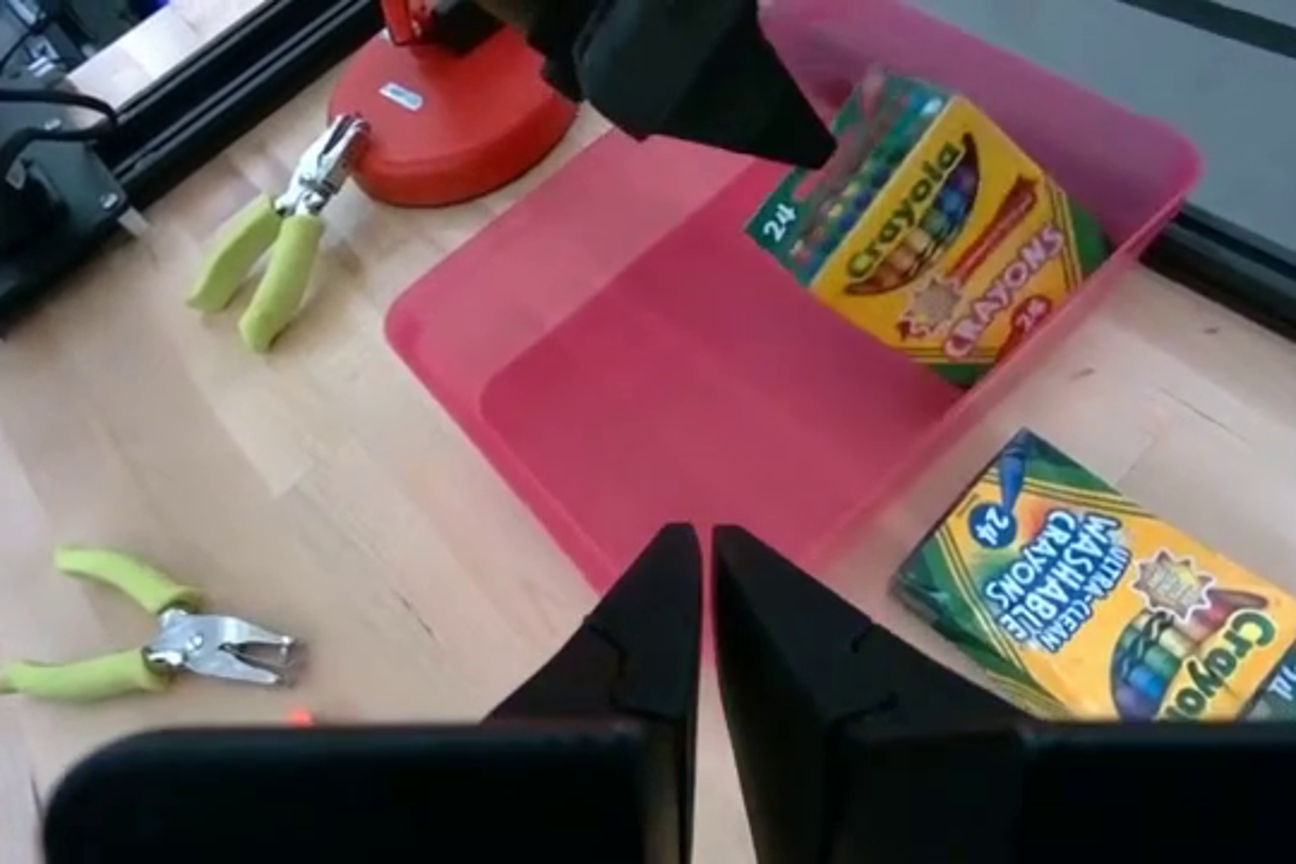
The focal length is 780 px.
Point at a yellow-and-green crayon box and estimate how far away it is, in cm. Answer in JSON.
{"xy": [944, 205], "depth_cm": 25.8}
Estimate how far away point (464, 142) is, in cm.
40.8
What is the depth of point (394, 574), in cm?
33.2
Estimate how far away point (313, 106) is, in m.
0.494
